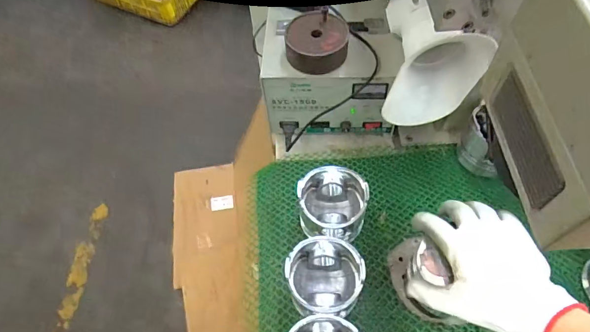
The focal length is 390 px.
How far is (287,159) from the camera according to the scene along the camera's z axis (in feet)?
2.157

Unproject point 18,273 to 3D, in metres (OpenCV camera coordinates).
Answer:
(-0.989, 0.385, 1.392)

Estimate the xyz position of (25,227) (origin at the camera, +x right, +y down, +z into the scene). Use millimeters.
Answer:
(-1021, 233, 1475)

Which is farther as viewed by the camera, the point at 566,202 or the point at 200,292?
the point at 200,292

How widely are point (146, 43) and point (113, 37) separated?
0.544ft

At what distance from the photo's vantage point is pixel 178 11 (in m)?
1.987

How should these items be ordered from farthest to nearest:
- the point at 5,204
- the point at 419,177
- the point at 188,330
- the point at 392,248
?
the point at 5,204
the point at 188,330
the point at 419,177
the point at 392,248

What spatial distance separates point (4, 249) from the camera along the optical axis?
1.425 m

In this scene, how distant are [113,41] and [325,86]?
179.6 cm

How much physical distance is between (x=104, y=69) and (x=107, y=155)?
1.577ft

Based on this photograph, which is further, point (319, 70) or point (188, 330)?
point (188, 330)

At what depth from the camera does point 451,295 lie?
1.329 ft

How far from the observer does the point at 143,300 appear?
1364 mm

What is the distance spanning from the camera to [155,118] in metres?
1.924

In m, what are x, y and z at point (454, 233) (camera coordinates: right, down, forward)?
(0.173, 0.073, 0.428)

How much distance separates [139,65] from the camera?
1991mm

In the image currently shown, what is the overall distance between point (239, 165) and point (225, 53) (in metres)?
0.820

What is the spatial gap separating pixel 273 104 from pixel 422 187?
0.264 m

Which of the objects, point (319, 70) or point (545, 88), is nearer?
point (545, 88)

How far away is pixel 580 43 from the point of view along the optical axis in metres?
0.166

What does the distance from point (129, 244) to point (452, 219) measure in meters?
1.282

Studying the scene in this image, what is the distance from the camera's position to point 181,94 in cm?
199.7

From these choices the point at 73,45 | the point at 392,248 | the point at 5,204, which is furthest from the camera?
the point at 73,45
